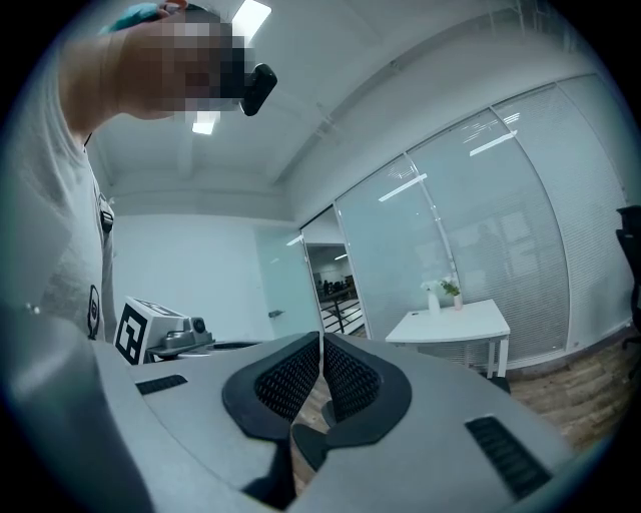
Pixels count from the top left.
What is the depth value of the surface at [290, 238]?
244.0 cm.
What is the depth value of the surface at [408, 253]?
137.5 cm.
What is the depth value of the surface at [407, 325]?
105.9 cm.
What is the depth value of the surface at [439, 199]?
112.8 cm.
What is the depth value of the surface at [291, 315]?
204.5 cm.
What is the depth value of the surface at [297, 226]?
259.1 cm.
